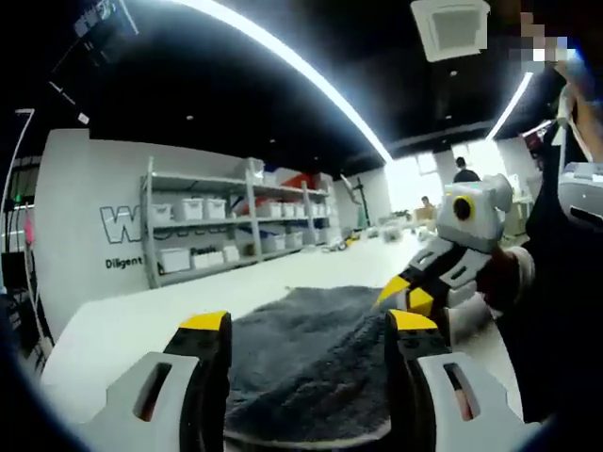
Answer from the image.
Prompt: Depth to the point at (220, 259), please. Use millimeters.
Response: Approximately 2557 millimeters.

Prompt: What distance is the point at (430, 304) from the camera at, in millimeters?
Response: 128 millimeters.

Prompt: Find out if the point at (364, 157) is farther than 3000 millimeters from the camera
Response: Yes.

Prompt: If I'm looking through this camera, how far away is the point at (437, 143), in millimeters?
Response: Close to 4371 millimeters.

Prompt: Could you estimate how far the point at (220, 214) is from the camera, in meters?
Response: Looks like 2.332 meters.

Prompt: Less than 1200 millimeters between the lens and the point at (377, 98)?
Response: No.

